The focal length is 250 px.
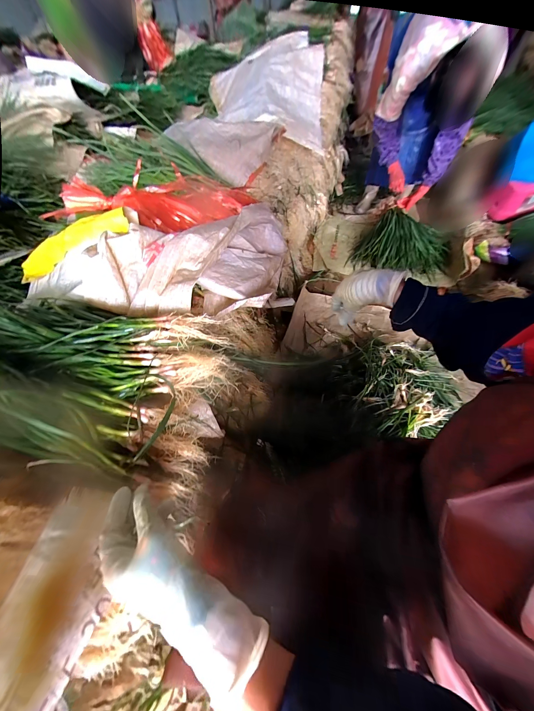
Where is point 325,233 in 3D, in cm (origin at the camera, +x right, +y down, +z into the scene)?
(37.5, -78.1, 156.3)

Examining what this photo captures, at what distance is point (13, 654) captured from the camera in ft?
0.76

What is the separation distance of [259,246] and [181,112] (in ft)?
4.47

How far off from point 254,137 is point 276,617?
3.575 feet

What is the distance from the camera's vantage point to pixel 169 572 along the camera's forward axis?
0.22 m

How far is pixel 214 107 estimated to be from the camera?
1.15m

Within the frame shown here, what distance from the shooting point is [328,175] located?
1.48 metres

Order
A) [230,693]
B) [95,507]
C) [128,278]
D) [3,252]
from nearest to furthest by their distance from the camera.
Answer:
[230,693] → [95,507] → [128,278] → [3,252]

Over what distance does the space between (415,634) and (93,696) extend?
1.230ft

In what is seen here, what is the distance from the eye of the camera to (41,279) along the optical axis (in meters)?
0.73

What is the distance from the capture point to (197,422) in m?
0.46

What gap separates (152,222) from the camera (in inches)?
22.33

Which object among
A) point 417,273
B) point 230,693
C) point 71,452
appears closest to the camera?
point 230,693

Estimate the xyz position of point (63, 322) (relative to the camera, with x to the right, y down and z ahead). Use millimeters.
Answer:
(-376, -61, 454)

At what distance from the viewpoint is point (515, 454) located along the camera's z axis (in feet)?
0.62

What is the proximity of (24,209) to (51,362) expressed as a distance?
78.6 cm

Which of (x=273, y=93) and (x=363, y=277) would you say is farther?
(x=273, y=93)

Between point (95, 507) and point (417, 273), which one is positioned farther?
point (417, 273)

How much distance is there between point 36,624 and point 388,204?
2.05 m

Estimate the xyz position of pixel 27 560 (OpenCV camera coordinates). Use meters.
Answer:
(-0.257, 0.220, 0.264)

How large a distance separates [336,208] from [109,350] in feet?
6.41

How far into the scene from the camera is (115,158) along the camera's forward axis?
0.67m

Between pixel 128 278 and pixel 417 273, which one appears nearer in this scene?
pixel 128 278
